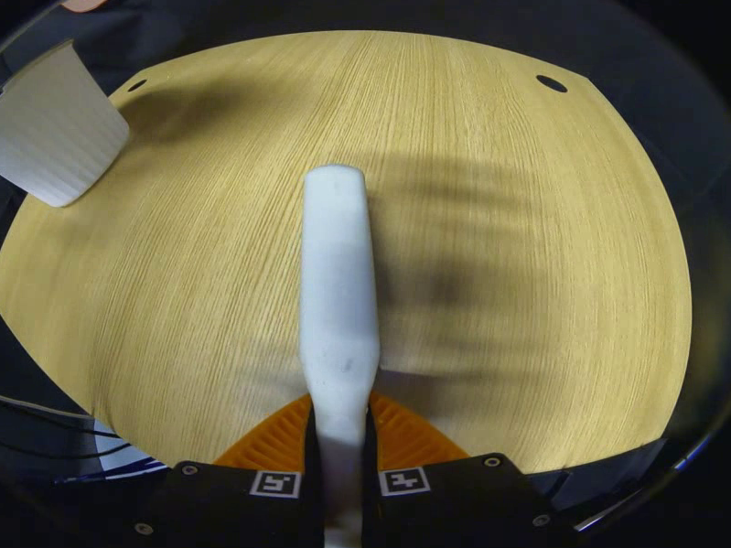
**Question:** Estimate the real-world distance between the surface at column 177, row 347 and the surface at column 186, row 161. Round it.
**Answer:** around 18 cm

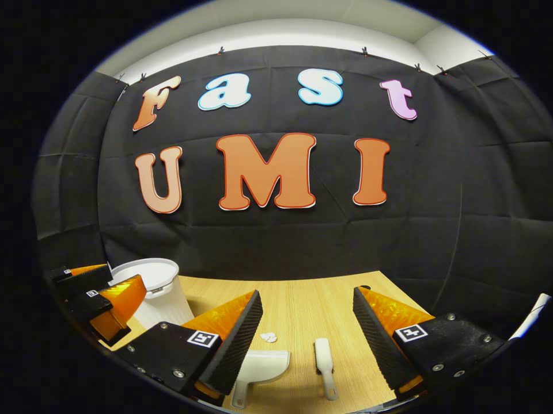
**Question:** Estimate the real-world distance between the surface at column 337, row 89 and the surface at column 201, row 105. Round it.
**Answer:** around 51 cm

